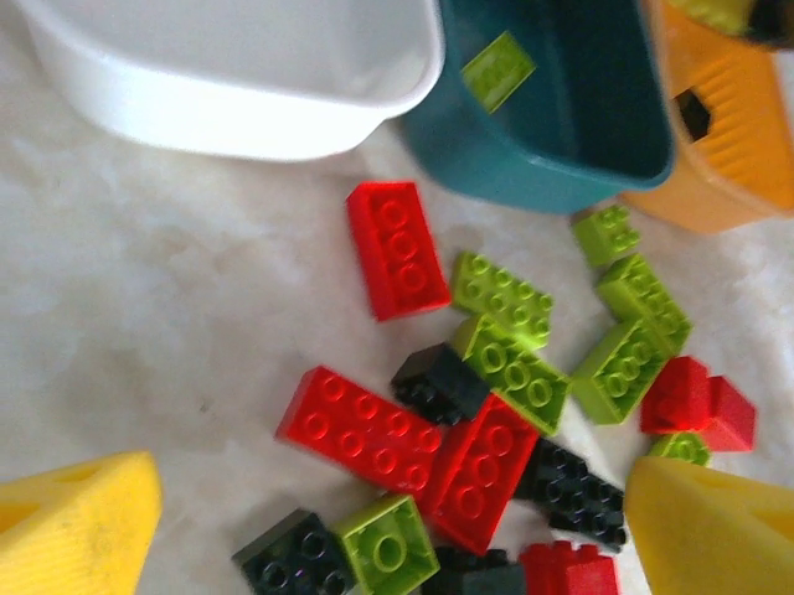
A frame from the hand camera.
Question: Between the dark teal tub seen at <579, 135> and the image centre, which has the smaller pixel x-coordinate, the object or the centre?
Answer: The centre.

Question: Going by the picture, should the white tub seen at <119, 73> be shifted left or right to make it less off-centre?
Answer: Right.

